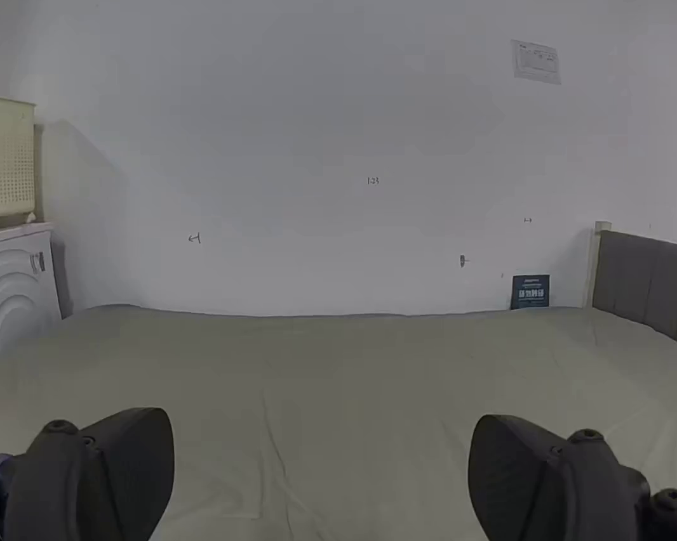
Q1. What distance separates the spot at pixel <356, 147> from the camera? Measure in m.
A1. The spot at pixel <356, 147> is at a depth of 1.19 m.

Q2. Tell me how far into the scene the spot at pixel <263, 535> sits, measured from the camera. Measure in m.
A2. The depth of the spot at pixel <263, 535> is 0.37 m.

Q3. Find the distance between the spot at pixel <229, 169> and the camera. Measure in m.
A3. The picture puts the spot at pixel <229, 169> at a depth of 1.19 m.

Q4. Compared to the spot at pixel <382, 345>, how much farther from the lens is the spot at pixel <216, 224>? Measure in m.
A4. Measured from the camera, the spot at pixel <216, 224> sits behind the spot at pixel <382, 345> by 0.26 m.

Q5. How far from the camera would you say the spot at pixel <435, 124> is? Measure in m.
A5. Seen from the camera, the spot at pixel <435, 124> lies at a depth of 1.18 m.

